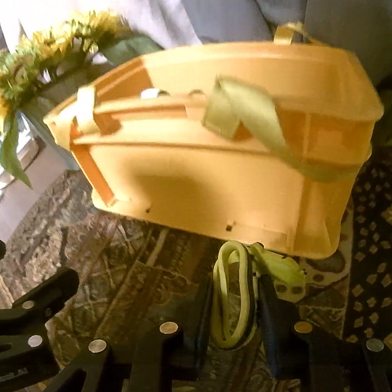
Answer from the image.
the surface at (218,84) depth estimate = 10.8 cm.
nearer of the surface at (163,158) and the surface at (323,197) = The surface at (323,197).
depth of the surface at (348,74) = 14.8 cm.
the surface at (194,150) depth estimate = 16.8 cm.
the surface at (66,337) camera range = 18.8 cm.
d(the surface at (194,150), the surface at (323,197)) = 9.6 cm.
